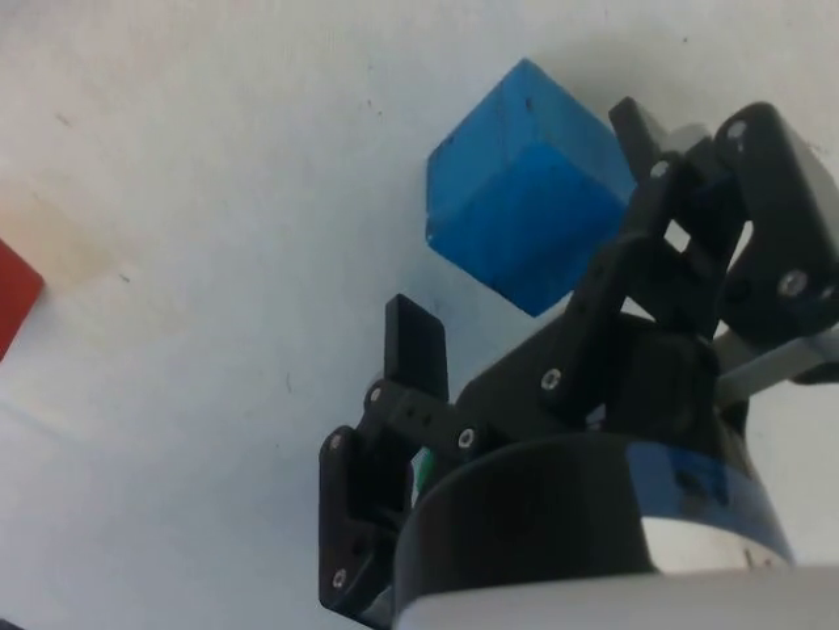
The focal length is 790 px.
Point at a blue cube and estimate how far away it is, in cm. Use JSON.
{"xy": [525, 205], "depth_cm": 23.0}
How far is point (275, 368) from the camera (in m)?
0.354
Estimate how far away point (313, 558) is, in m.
0.466
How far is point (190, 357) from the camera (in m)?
0.348
